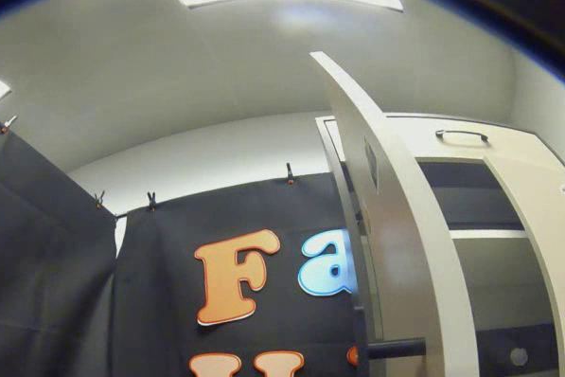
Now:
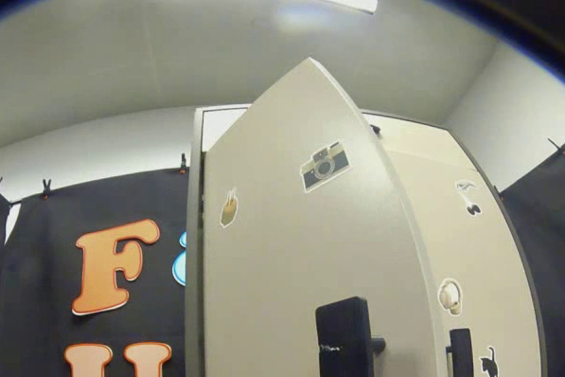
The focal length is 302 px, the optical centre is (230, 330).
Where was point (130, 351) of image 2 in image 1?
[260, 360]
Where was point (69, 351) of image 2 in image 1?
[194, 361]
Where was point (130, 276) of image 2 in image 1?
[255, 286]
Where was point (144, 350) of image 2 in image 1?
[275, 358]
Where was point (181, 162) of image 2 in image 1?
[287, 172]
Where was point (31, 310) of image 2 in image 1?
[152, 320]
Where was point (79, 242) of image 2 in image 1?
[197, 253]
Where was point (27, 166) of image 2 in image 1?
[130, 178]
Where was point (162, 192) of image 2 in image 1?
[275, 202]
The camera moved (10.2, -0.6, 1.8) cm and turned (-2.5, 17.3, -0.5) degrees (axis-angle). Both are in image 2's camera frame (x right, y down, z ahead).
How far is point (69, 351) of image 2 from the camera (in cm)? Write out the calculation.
Same point in image 1: (194, 361)
Lens distortion: too large to triangulate
Depth ≈ 75.0 cm
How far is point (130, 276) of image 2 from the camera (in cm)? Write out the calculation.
Same point in image 1: (255, 286)
Lens distortion: too large to triangulate
Depth ≈ 81.4 cm
